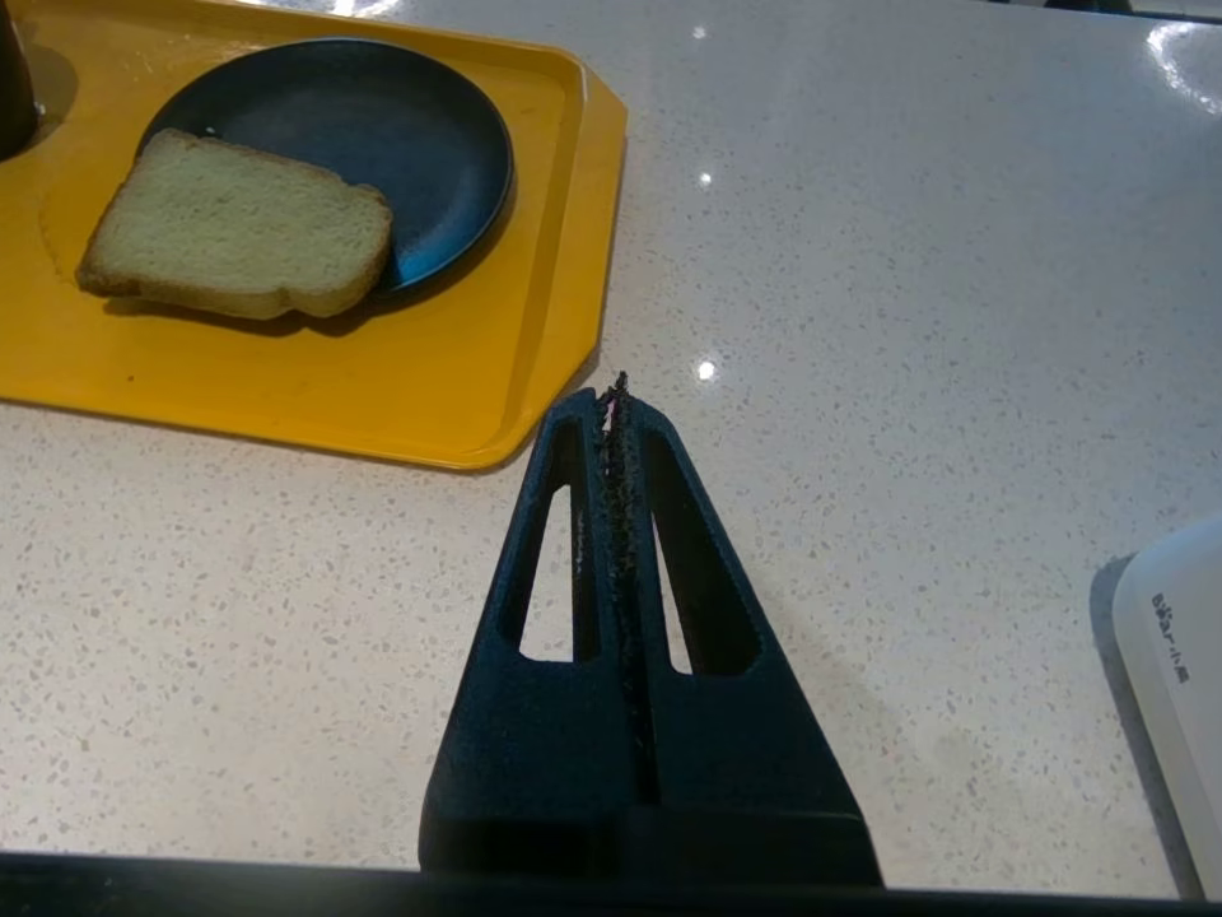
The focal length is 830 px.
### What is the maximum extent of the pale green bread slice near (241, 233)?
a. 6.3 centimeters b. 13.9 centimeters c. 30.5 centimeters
b. 13.9 centimeters

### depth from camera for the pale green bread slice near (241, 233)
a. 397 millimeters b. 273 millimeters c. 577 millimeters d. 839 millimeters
a. 397 millimeters

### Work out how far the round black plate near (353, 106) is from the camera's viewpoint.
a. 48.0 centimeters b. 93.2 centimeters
a. 48.0 centimeters

